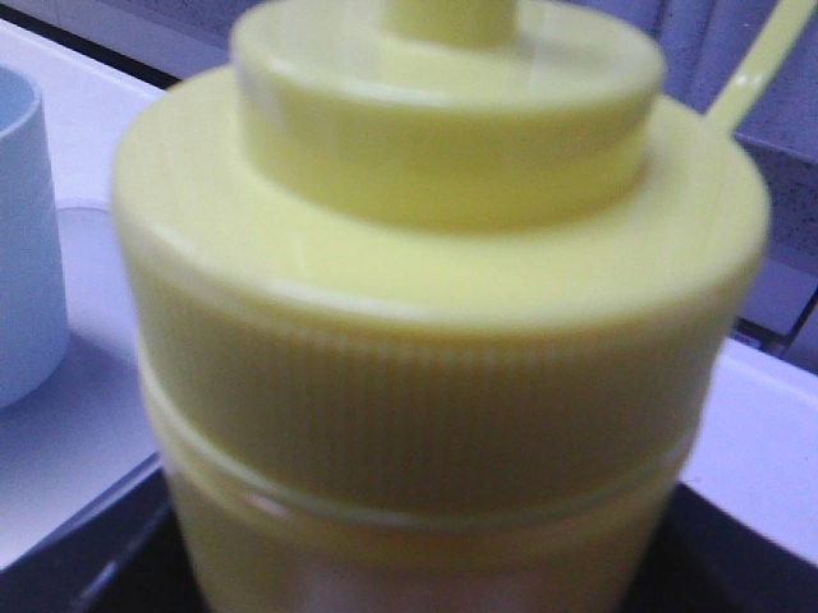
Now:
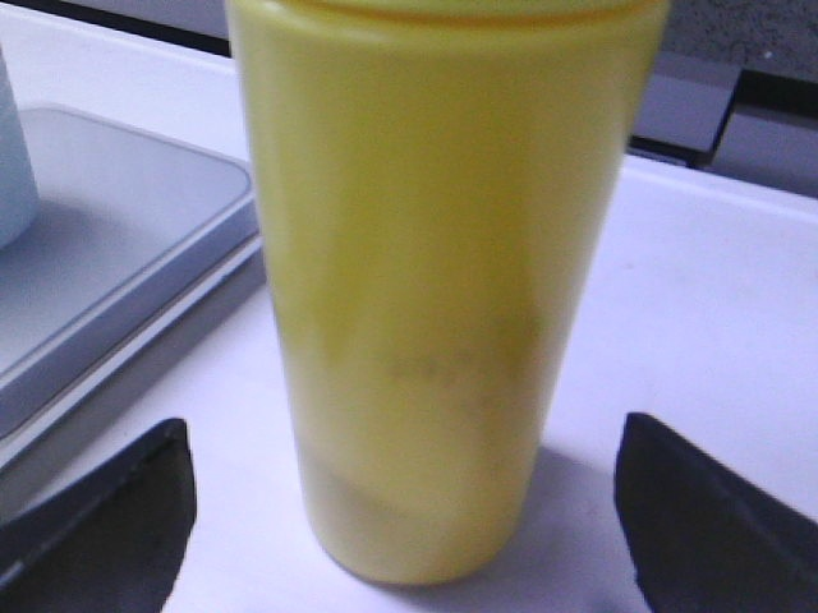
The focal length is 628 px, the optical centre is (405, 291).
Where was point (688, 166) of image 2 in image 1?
[762, 348]
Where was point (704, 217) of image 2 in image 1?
[782, 423]
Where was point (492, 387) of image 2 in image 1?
out of view
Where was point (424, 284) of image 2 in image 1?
out of view
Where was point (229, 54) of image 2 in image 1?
hidden
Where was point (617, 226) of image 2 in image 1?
hidden
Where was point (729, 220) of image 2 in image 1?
[808, 431]
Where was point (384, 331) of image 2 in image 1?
out of view
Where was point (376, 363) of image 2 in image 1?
out of view
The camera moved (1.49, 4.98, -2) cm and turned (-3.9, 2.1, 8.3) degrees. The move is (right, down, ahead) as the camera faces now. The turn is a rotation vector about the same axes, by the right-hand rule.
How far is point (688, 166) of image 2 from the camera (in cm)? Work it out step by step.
Same point in image 1: (762, 348)
Lens distortion: small
Corrected for the turn = (762, 348) rotated by (3.9, -2.1, -8.3) degrees = (733, 255)
Shift in y = 255 - 166 = 89 px
Pixels from centre = 255 - 291 = -36 px
Depth = (focal length × move down - pixels from centre × move ahead) / shift = (628 × 4.98 - (-36) × (-2)) / 89 = (3127.44 - 72) / 89 = 3055.44 / 89 = 34.3 cm
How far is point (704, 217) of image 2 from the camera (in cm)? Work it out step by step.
Same point in image 1: (782, 423)
Lens distortion: small
Corrected for the turn = (782, 423) rotated by (3.9, -2.1, -8.3) degrees = (760, 325)
Shift in y = 325 - 217 = 108 px
Pixels from centre = 325 - 291 = 34 px
Depth = (focal length × move down - pixels from centre × move ahead) / shift = (628 × 4.98 - 34 × (-2)) / 108 = (3127.44 - (-68)) / 108 = 3195.44 / 108 = 29.6 cm
